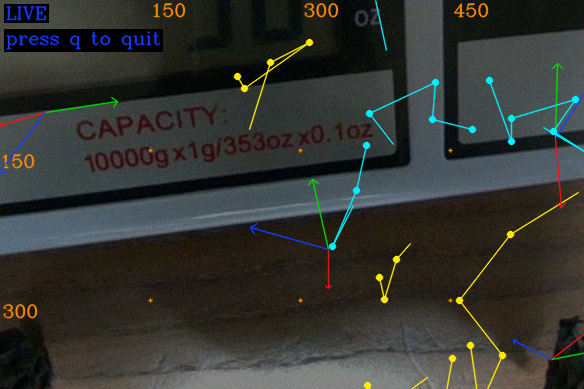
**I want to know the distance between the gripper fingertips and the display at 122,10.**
The fingertips are 6.4 cm from the display at 122,10.

